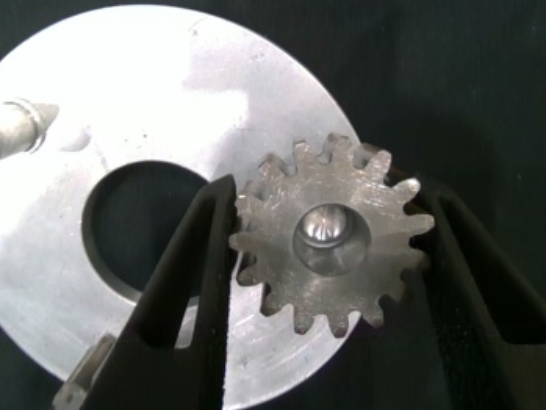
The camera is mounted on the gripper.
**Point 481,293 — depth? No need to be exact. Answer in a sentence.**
The depth is 8 cm.

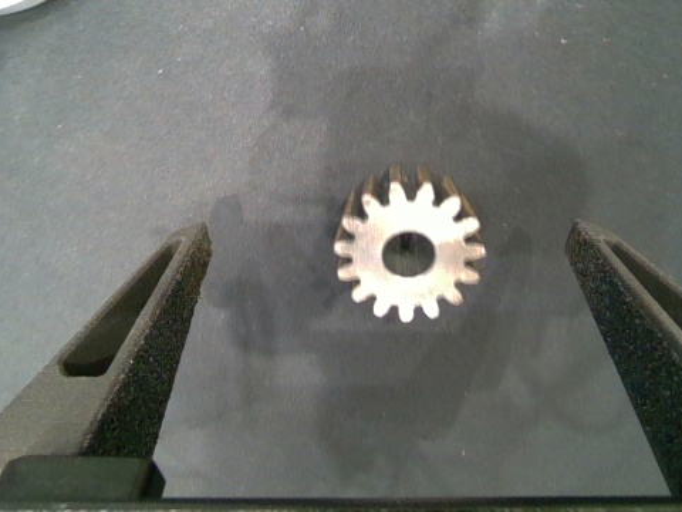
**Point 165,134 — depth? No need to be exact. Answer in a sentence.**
The depth is 15 cm.

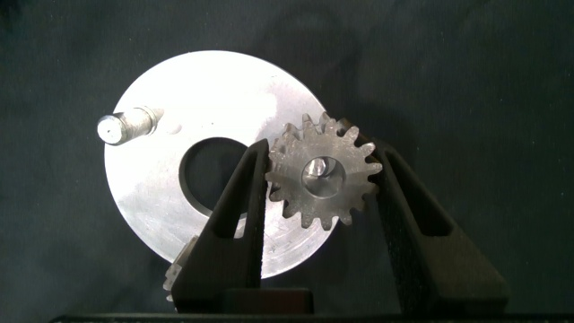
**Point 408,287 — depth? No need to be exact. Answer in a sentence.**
The depth is 8 cm.

